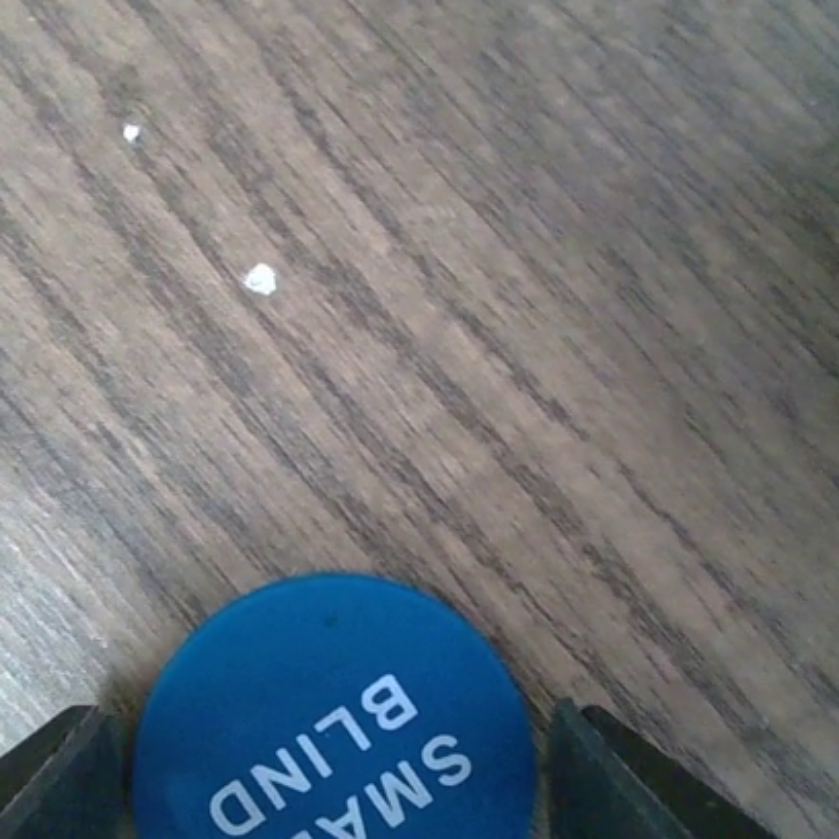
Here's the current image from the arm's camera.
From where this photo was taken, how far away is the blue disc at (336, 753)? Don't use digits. four inches
